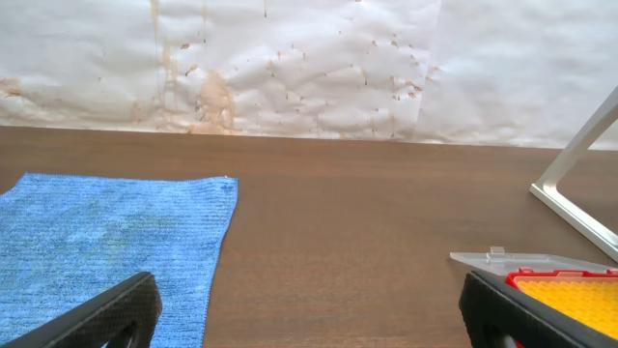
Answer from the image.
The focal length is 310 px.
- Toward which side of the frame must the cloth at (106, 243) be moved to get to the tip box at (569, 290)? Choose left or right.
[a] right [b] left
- [a] right
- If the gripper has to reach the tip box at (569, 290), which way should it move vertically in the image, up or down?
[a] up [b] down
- [b] down
